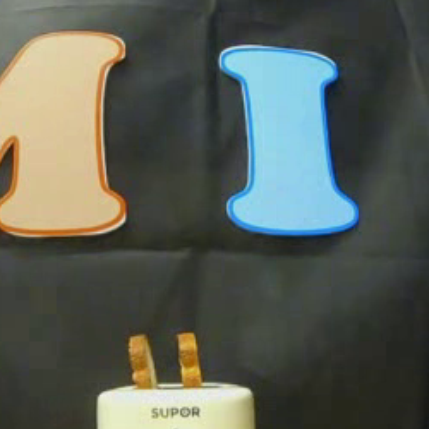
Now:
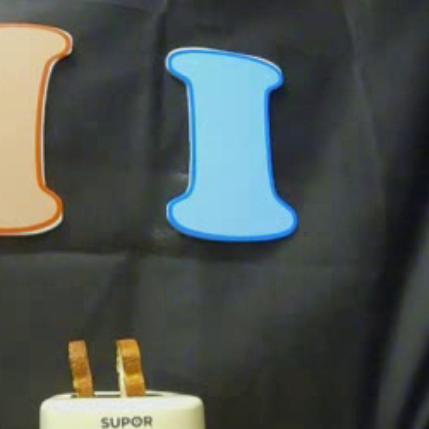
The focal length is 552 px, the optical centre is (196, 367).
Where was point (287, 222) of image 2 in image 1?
[348, 215]
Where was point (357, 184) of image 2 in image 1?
[418, 175]
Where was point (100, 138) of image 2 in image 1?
[159, 139]
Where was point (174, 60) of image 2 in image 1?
[227, 59]
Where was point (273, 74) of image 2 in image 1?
[328, 68]
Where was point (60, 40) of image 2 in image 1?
[113, 45]
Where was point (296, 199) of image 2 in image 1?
[356, 192]
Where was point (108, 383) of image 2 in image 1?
[170, 376]
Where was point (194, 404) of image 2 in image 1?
[244, 395]
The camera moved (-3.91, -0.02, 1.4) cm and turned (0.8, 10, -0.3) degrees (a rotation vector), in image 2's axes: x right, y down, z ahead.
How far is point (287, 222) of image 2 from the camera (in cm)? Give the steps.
Match in image 1: (348, 215)
Lens distortion: too large to triangulate
Estimated depth ≈ 71.2 cm
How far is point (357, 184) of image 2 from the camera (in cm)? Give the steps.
Match in image 1: (418, 175)
Lens distortion: too large to triangulate
Estimated depth ≈ 73.2 cm
